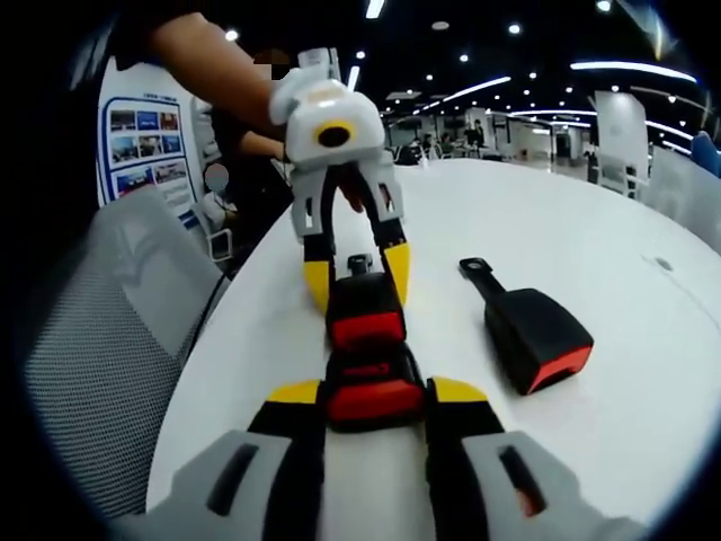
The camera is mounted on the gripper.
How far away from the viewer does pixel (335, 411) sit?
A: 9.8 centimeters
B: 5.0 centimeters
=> A: 9.8 centimeters
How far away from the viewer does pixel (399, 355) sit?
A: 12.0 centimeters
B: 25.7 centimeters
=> A: 12.0 centimeters
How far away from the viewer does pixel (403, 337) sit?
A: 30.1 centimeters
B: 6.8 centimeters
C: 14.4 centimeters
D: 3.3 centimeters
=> C: 14.4 centimeters
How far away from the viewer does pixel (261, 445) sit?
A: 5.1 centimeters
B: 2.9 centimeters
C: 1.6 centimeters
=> A: 5.1 centimeters
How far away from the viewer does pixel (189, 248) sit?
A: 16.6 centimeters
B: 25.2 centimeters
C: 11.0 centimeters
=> B: 25.2 centimeters
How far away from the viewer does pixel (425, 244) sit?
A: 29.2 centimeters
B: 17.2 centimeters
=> A: 29.2 centimeters
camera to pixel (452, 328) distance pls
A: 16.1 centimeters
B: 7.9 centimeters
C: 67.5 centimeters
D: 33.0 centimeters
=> A: 16.1 centimeters
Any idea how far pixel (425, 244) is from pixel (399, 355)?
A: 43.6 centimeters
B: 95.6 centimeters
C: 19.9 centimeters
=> C: 19.9 centimeters
